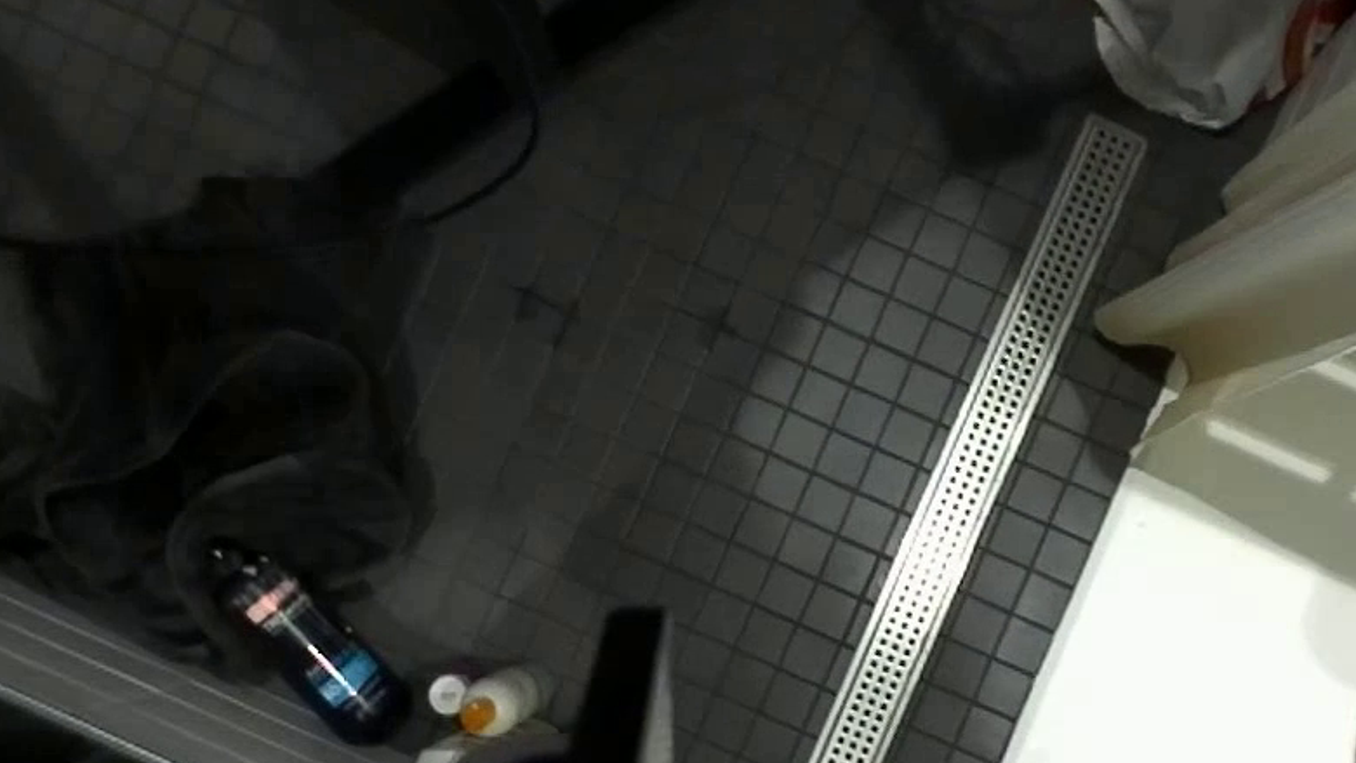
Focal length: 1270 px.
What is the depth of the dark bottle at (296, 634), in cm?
128.5
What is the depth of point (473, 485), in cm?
140.0
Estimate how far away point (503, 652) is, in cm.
140.3
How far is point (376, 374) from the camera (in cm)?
136.8
